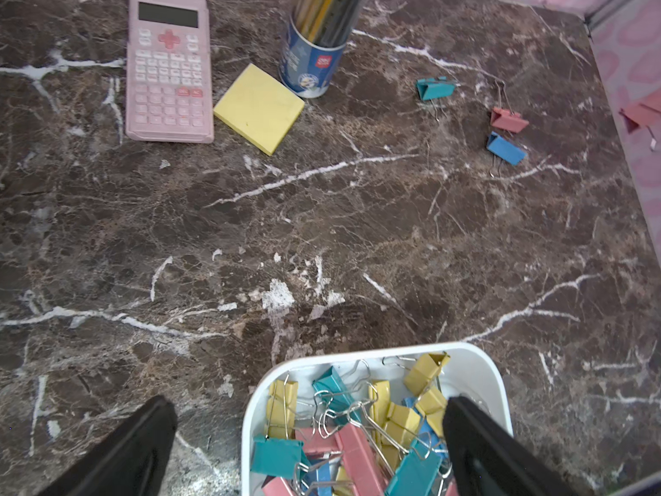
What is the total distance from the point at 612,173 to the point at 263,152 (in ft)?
1.916

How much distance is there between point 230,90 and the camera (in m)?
0.313

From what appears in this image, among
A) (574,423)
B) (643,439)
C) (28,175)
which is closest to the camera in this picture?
(28,175)

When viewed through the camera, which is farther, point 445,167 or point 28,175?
point 445,167

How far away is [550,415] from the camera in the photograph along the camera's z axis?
38.3 centimetres

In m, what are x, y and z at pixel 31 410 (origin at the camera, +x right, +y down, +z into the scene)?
(-0.241, 0.122, 0.213)

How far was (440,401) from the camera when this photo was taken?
0.280 meters

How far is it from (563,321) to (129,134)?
57.2 centimetres

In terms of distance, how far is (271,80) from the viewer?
1.088ft

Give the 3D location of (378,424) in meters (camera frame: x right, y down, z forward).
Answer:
(0.045, 0.158, 0.282)

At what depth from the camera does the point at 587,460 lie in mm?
389

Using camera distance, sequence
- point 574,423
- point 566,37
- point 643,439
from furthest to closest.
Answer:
point 566,37
point 643,439
point 574,423

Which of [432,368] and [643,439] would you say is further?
[643,439]

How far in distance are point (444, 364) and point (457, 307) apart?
86 millimetres

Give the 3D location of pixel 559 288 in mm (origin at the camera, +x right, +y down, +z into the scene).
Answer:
(319, 53, 432)

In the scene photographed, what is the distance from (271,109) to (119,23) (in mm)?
181

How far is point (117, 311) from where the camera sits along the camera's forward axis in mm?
246

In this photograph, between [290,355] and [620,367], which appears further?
[620,367]

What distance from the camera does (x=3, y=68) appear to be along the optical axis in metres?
0.249

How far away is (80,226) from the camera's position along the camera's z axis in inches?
9.76

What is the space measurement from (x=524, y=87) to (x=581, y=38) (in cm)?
21.0

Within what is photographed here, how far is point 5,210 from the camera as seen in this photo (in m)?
0.230

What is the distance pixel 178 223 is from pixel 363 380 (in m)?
0.242
